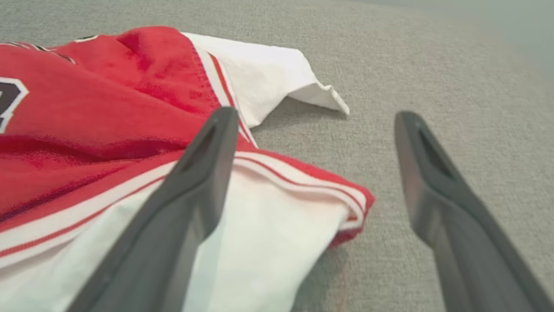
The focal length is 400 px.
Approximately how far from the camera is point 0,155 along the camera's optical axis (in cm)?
16.5

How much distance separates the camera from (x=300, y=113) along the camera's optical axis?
24.4 cm

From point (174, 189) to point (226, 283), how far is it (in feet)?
0.159

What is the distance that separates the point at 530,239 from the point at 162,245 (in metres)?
0.204

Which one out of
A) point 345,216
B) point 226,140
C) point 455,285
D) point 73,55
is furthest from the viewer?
point 73,55

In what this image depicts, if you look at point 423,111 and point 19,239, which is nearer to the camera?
point 19,239

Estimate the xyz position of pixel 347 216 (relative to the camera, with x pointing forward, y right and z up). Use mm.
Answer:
(140, 25, -21)

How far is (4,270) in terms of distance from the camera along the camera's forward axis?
0.141 metres

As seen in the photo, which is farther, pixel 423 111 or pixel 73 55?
pixel 423 111

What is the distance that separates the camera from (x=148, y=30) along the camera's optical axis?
0.184 meters

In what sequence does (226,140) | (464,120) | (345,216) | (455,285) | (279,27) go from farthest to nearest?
(279,27), (464,120), (345,216), (226,140), (455,285)

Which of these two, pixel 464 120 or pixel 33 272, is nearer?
pixel 33 272

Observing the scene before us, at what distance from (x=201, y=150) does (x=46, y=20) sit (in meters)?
0.259

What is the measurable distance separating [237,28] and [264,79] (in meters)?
0.111

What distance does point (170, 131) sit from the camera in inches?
6.14

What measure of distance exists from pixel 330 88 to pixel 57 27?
7.75 inches

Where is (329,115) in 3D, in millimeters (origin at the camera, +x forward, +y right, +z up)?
(247, 33, 25)

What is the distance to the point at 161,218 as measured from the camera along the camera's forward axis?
7.8cm

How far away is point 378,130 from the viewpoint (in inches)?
9.57

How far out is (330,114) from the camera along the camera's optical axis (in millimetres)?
248

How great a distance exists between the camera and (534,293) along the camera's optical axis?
0.061 m

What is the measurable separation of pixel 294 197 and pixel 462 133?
0.545ft

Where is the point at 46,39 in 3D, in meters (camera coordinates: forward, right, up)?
(0.267, -0.152, 0.077)
